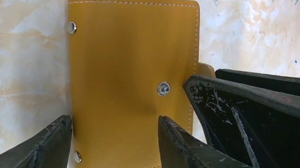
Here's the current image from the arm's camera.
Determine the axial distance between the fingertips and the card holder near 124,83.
approx. 0.7 inches
